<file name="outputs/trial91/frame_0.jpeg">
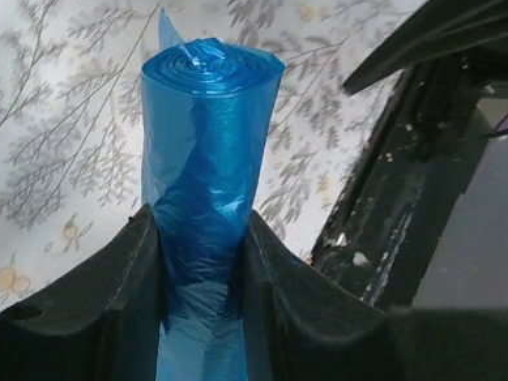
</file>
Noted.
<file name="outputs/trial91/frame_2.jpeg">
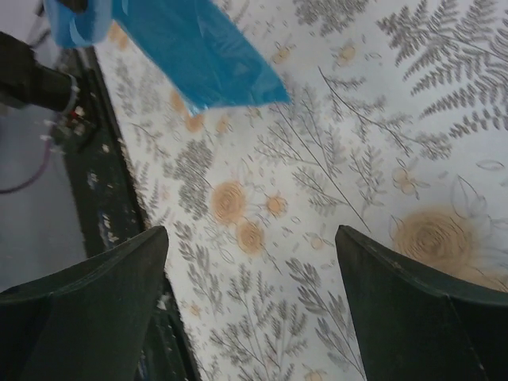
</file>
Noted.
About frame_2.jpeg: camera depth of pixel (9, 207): 25.6 inches
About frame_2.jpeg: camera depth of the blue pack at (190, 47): 5.2 inches
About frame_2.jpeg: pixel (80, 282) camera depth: 3.2 inches
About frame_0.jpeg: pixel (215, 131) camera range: 4.2 inches
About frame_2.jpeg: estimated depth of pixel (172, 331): 12.9 inches
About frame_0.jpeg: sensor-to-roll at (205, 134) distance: 4.2 inches
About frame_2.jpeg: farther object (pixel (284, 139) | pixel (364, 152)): pixel (284, 139)
